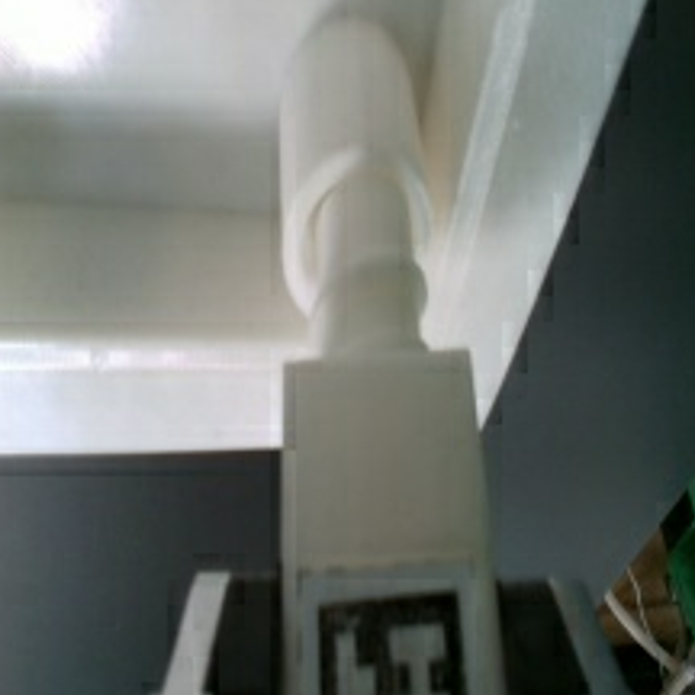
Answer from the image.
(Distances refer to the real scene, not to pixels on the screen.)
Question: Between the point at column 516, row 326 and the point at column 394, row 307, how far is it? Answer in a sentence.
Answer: The point at column 394, row 307 and the point at column 516, row 326 are 6 centimetres apart.

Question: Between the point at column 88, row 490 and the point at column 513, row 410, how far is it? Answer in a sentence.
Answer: The point at column 513, row 410 and the point at column 88, row 490 are 17 centimetres apart.

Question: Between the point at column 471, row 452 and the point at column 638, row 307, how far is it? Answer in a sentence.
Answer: The point at column 638, row 307 and the point at column 471, row 452 are 14 centimetres apart.

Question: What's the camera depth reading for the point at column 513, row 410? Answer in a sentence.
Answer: Along the camera's viewing axis, the point at column 513, row 410 is 20 centimetres out.

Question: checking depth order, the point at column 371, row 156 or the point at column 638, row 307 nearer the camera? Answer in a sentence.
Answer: Of the point at column 371, row 156 and the point at column 638, row 307, the shallower in depth is the point at column 371, row 156.

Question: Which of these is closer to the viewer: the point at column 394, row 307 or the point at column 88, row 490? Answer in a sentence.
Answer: Of the two, the point at column 394, row 307 and the point at column 88, row 490, the one nearest the camera is the point at column 394, row 307.

